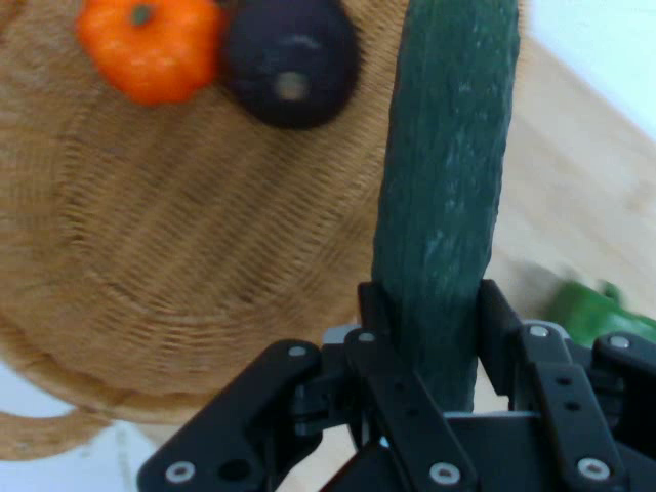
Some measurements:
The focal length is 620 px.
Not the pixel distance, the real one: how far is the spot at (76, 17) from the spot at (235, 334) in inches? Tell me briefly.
8.5 inches

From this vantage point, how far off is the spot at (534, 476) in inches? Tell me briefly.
About 4.0 inches.

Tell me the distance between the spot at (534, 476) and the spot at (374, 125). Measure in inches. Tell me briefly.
About 12.3 inches.

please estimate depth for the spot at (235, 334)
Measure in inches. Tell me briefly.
I'd say 15.1 inches.

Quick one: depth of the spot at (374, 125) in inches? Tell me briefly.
About 15.4 inches from the camera.

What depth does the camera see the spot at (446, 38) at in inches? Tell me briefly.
About 6.5 inches from the camera.

